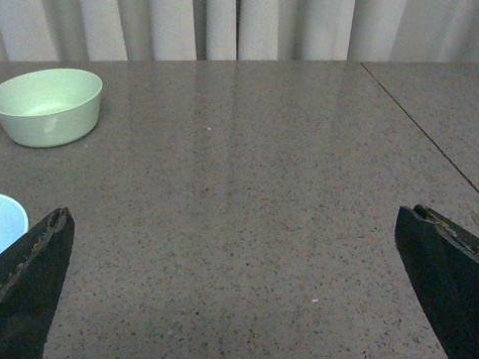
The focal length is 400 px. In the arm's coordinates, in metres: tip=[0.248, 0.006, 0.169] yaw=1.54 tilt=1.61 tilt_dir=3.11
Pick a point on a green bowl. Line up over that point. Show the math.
Green bowl: pixel (34, 118)
Where the gripper would land: below the image
Offset right in the image ≈ -0.163 m
Offset up in the image ≈ 0.263 m
Image right, in the arm's axes = (cos(yaw), sin(yaw)) = (cos(1.54), sin(1.54)) = (0.031, 1.000)
Image up, in the arm's axes = (-sin(yaw), cos(yaw)) = (-1.000, 0.031)
Move = offset right × image right + offset up × image up = -0.163 × (0.031, 1.000) + 0.263 × (-1.000, 0.031) = (-0.268, -0.155) m
Goal = tip + move = (0.248, 0.006) + (-0.268, -0.155) = (-0.020, -0.149) m
Distance to move = √((-0.268)² + (-0.155)²) = 0.310 m
Lined up before moving (within 0.02 m)? 0.310 ≥ 0.02, so no
